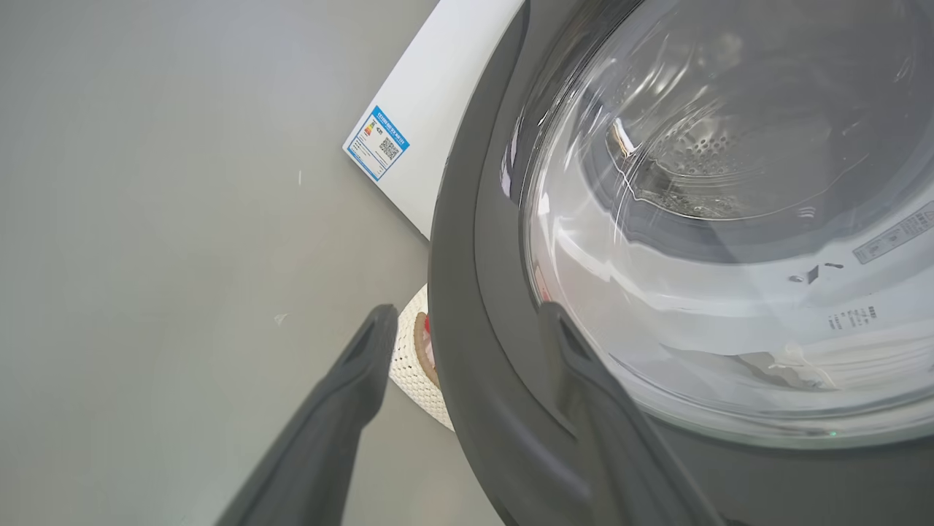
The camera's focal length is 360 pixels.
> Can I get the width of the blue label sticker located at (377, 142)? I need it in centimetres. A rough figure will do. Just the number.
7
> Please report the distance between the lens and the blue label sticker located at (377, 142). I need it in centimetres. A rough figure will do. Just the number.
54
